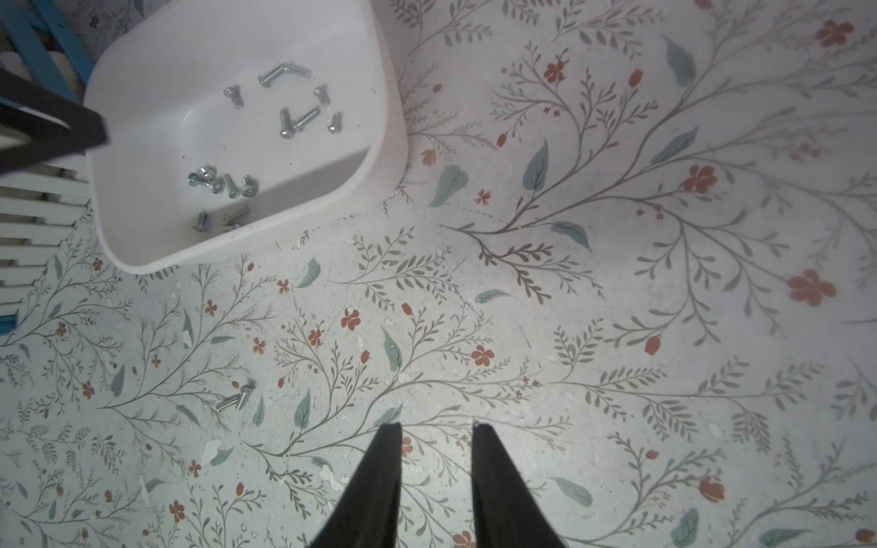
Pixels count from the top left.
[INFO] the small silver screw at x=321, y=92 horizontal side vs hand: Left
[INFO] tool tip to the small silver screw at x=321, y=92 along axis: 21 cm
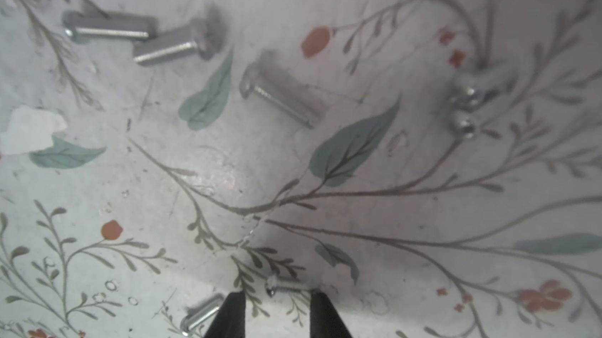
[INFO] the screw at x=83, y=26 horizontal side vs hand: Left
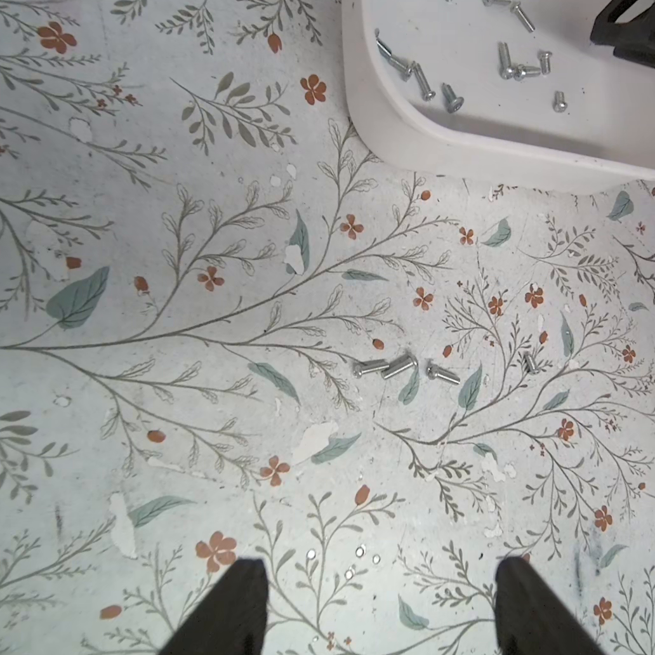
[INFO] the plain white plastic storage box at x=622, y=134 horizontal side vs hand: Right
